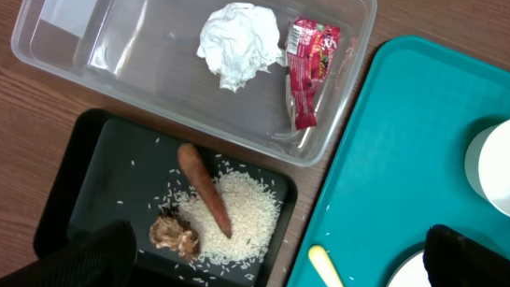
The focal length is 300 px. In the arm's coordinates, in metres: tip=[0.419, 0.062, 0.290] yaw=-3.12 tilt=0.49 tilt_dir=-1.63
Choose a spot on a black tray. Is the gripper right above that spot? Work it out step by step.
Black tray: pixel (100, 179)
Where the gripper would land: (271, 162)
Error right in the picture ≈ -0.217 m
Error up in the picture ≈ -0.024 m
Picture right, in the arm's axes = (cos(yaw), sin(yaw)) = (cos(-3.12), sin(-3.12)) = (-1.000, -0.022)
Picture up, in the arm's axes = (-sin(yaw), cos(yaw)) = (0.022, -1.000)
Move = error right · picture right + error up · picture up = -0.217 · (-1.000, -0.022) + (-0.024) · (0.022, -1.000) = (0.216, 0.029) m
Goal = tip + move = (0.419, 0.062) + (0.216, 0.029) = (0.635, 0.091) m
Distance to move = √(0.216² + 0.029²) = 0.218 m
Lined up (within 0.02 m)? 0.218 ≥ 0.02, so no
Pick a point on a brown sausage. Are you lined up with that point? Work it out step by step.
Brown sausage: pixel (190, 159)
Where the gripper would land: (271, 162)
Error right in the picture ≈ -0.097 m
Error up in the picture ≈ 0.005 m
Picture right, in the arm's axes = (cos(yaw), sin(yaw)) = (cos(-3.12), sin(-3.12)) = (-1.000, -0.022)
Picture up, in the arm's axes = (-sin(yaw), cos(yaw)) = (0.022, -1.000)
Move = error right · picture right + error up · picture up = -0.097 · (-1.000, -0.022) + 0.005 · (0.022, -1.000) = (0.097, -0.003) m
Goal = tip + move = (0.419, 0.062) + (0.097, -0.003) = (0.516, 0.059) m
Distance to move = √(0.097² + (-0.003)²) = 0.097 m
Lined up (within 0.02 m)? 0.097 ≥ 0.02, so no
